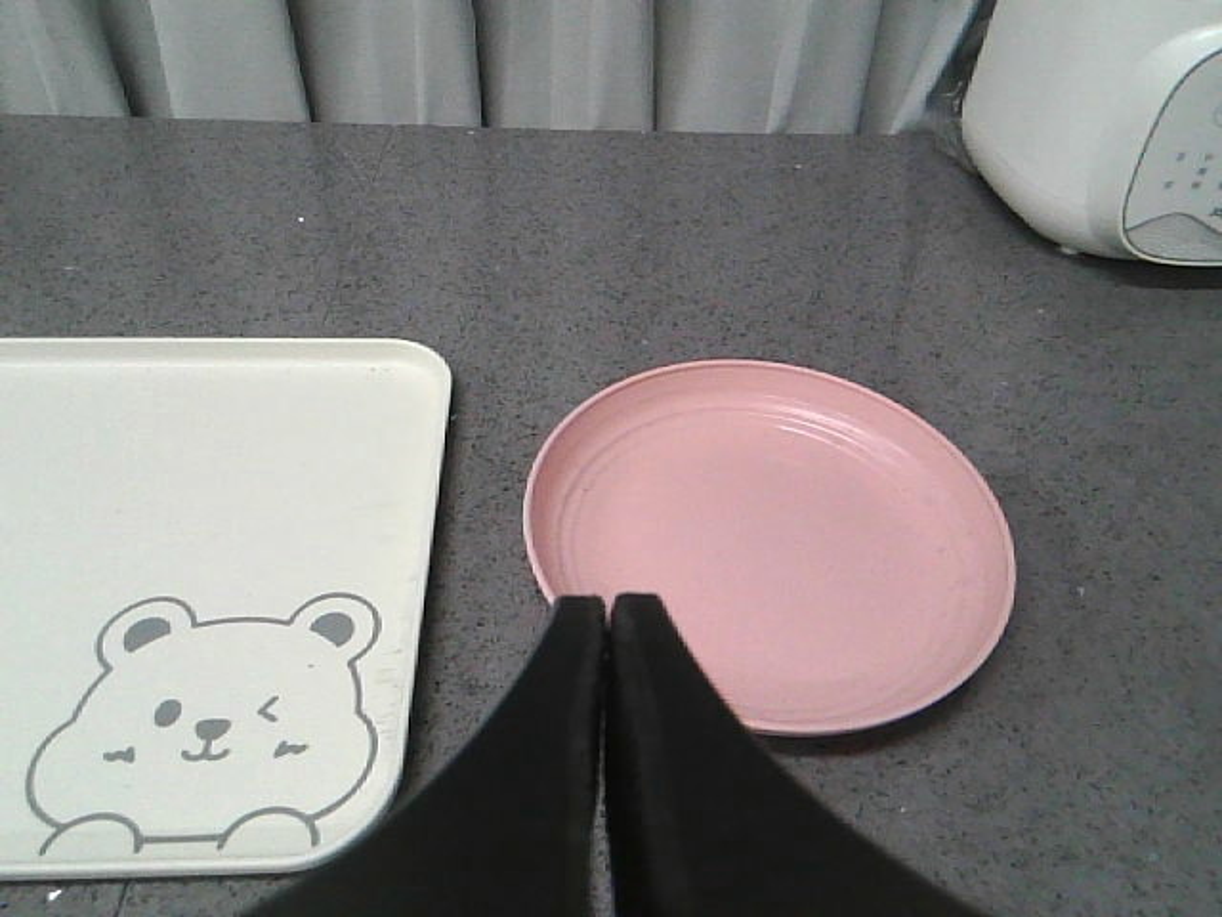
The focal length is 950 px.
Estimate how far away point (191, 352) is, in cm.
48.4
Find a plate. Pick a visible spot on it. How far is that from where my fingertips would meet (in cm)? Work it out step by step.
Where the fingertips would meet: pixel (612, 665), depth ≈ 12.0 cm
Plate: pixel (825, 549), depth ≈ 40.5 cm
Forward = object depth - fingertip depth = 40.5 - 12.0 = 28.5 cm
Right of the fingertips ≈ 9.1 cm
Down from the fingertips ≈ 2.1 cm
Distance = sqrt(forward^2 + right^2 + down^2) = sqrt(28.5^2 + 9.1^2 + 2.1^2) = 30.0 cm
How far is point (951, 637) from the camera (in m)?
0.36
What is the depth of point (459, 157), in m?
0.68
